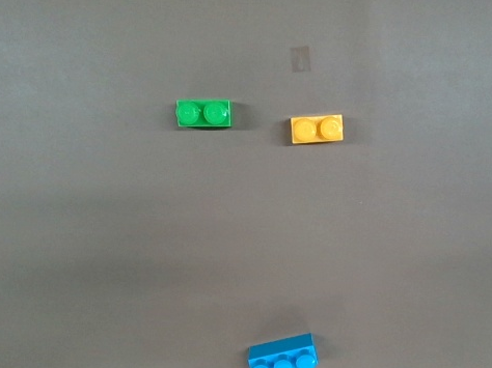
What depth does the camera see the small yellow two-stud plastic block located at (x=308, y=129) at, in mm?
around 483 mm

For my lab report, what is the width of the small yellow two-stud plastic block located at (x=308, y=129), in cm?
around 3.2 cm

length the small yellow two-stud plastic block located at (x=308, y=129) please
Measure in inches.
around 2.4 in

